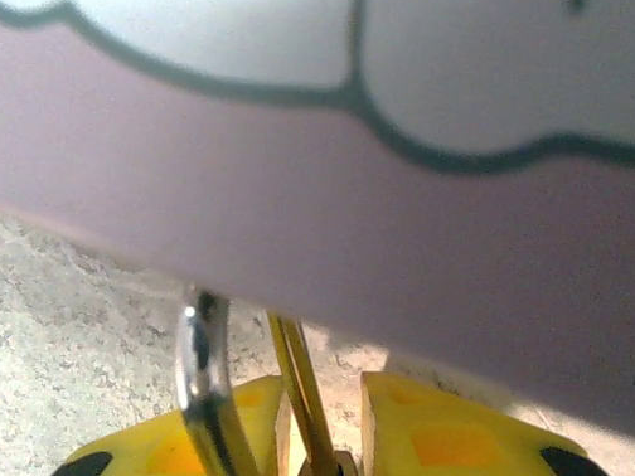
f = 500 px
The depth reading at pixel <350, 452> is 10 centimetres.
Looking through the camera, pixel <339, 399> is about 10 centimetres away.
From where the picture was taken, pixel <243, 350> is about 10 centimetres away.
